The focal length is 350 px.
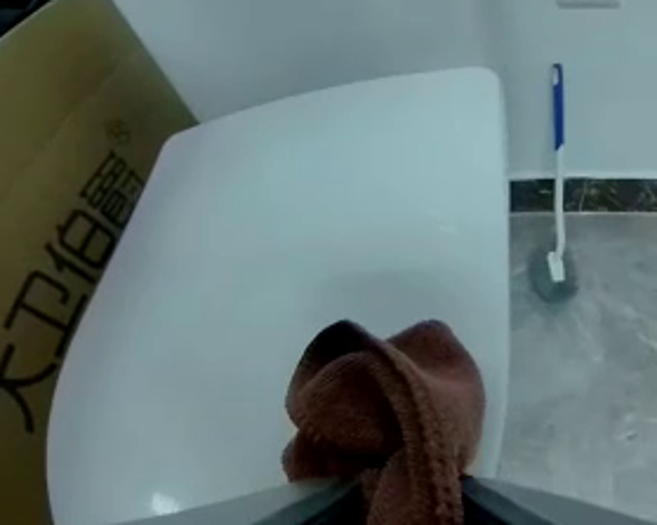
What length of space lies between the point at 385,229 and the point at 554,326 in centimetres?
46.4

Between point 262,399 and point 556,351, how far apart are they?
0.498 metres

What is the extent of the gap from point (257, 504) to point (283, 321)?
13.8cm

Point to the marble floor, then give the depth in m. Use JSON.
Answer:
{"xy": [646, 394], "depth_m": 0.380}

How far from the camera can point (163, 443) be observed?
21.5 cm

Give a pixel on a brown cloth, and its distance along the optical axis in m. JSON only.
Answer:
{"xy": [389, 450], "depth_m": 0.095}

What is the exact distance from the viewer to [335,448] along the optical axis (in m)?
0.105

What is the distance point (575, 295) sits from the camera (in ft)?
1.693

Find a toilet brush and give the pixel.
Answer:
[556, 194]

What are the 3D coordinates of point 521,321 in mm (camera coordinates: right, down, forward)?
(325, 98, 537)

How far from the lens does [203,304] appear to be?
255mm

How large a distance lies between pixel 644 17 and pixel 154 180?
0.627 meters

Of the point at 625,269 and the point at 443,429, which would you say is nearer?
the point at 443,429

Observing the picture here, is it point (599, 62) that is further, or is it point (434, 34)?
point (599, 62)

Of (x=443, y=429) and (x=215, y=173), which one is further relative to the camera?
(x=215, y=173)

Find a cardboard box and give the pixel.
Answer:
(5, 278)

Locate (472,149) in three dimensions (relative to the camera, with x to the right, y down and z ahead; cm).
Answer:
(9.0, -7.5, 21.4)

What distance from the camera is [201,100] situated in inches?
15.81

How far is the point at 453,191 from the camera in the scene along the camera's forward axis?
8.09 inches

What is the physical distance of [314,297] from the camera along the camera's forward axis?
8.49 inches

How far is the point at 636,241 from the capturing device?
0.511m
